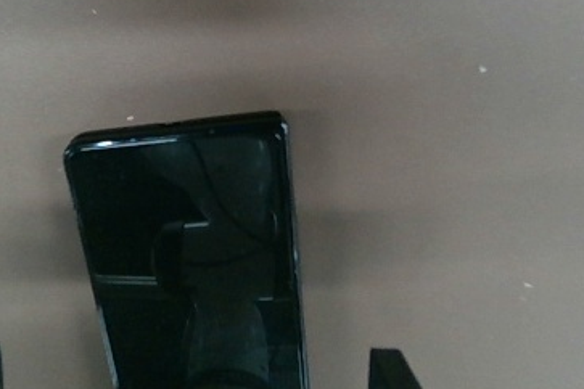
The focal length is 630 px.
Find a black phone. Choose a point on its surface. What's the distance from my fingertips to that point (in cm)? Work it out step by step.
Where the fingertips would meet: at (191, 362), depth ≈ 16.4 cm
Black phone: at (184, 204), depth ≈ 19.8 cm
Forward = object depth − fingertip depth = 19.8 − 16.4 = 3.4 cm
Right of the fingertips ≈ -0.5 cm
Down from the fingertips ≈ -3.8 cm
Total distance = √(forward² + right² + down²) = √(3.4² + (-0.5)² + (-3.8)²) = 5.1 cm
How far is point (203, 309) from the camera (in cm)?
21.1
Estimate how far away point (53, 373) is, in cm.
23.4
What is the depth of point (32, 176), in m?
0.205
